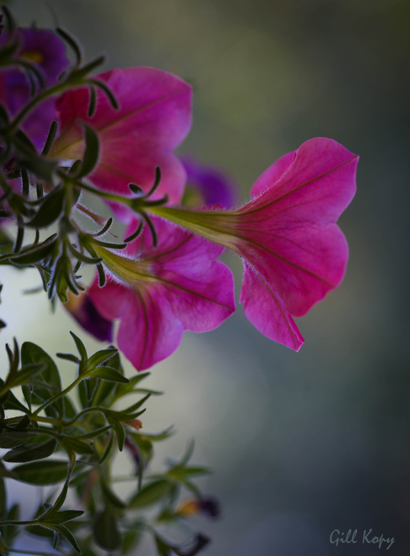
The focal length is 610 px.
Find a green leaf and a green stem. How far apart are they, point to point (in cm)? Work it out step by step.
Green leaf: pixel (44, 376), depth ≈ 21.3 cm
Green stem: pixel (35, 103), depth ≈ 15.0 cm
Offset across the image ≈ 7.9 cm
Depth offset = 21.3 - 15.0 = 6.3 cm
Total distance = √(offset across the image² + depth offset²) = √(7.9² + 6.3²) = 10.1 cm
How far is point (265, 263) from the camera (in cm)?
19.4
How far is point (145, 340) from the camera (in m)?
0.226
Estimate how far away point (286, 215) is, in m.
0.193
